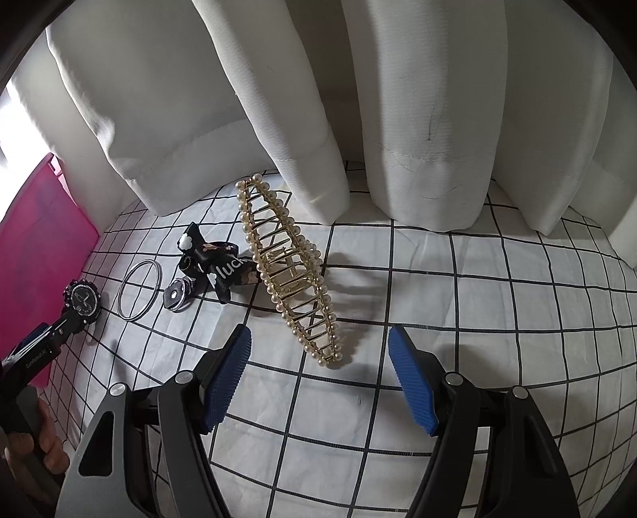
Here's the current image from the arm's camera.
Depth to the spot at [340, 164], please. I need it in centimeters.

16.3 cm from the camera.

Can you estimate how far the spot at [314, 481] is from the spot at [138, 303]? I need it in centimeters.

About 21.7 cm.

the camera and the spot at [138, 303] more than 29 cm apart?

No.

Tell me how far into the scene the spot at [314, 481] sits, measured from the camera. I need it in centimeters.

9.9 cm from the camera.

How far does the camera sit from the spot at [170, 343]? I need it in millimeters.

Somewhere near 162 mm.

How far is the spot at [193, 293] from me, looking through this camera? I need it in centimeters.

18.2 cm, roughly.

